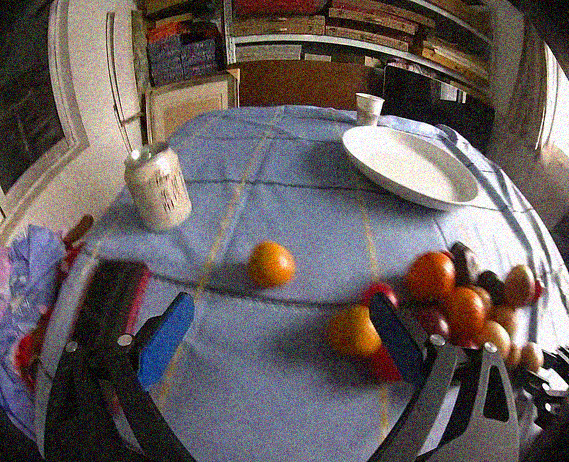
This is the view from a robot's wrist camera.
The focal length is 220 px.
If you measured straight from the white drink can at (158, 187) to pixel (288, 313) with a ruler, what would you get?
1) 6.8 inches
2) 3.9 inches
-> 1
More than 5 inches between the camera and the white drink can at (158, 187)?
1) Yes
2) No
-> 1
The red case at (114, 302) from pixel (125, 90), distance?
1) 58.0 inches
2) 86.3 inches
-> 1
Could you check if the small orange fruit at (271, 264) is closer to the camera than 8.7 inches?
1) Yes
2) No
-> 1
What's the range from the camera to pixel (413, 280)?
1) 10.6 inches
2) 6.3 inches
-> 2
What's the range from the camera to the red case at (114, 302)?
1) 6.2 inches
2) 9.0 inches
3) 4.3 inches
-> 1
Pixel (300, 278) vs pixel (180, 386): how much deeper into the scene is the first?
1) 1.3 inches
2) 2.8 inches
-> 2
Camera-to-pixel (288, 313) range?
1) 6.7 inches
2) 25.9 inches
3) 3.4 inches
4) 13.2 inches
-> 1
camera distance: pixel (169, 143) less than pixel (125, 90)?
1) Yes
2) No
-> 1
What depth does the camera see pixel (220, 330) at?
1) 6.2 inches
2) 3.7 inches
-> 1
